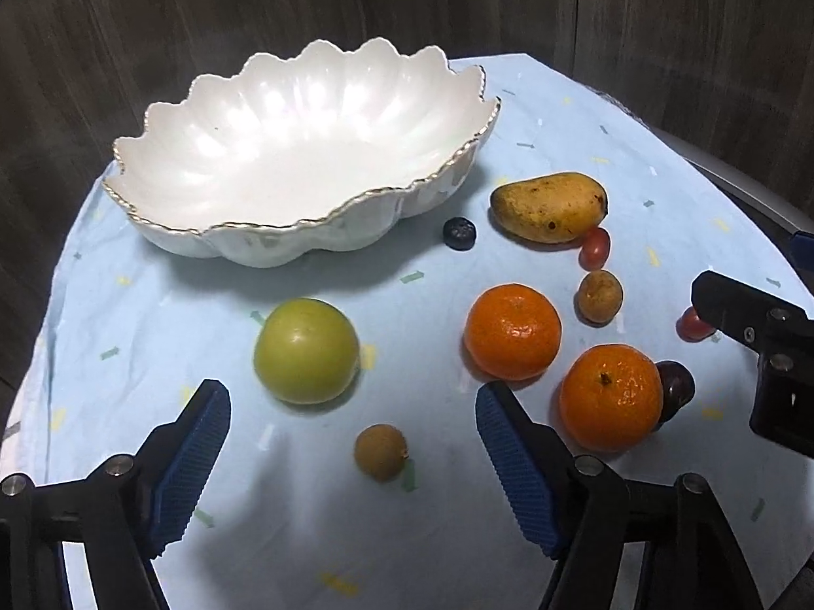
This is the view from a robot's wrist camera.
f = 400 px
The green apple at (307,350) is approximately 43 mm in width.
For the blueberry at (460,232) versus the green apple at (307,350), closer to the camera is the green apple.
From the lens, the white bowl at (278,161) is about 323 mm away.
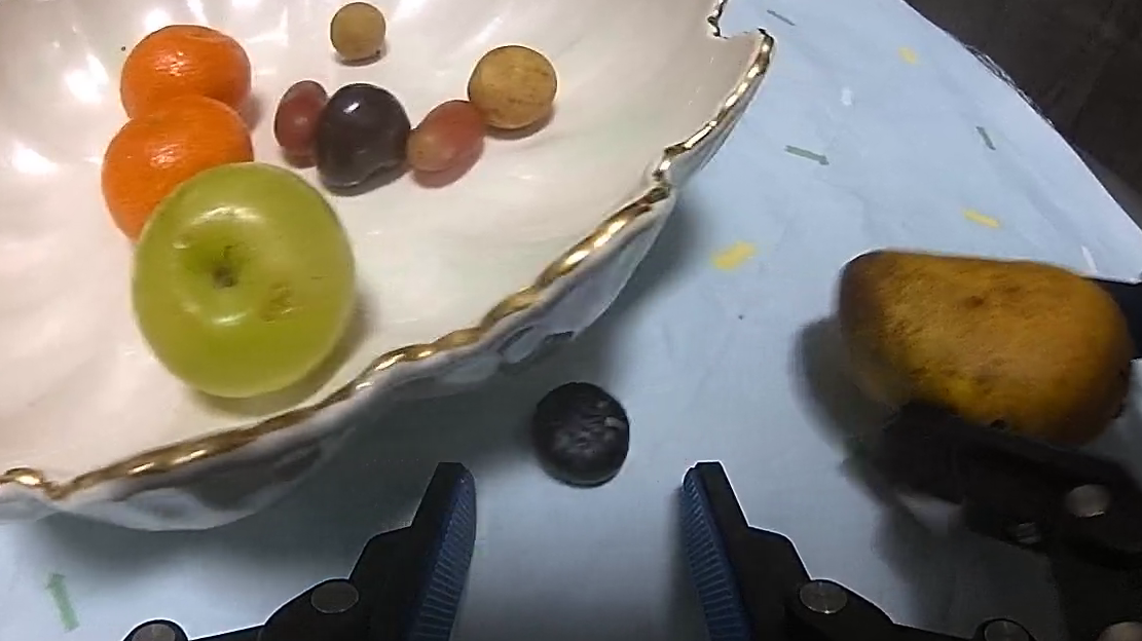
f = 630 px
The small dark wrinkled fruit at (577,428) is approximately 20 mm in width.
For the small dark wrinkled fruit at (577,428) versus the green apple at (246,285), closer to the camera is the green apple.
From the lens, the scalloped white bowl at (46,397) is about 114 mm away.
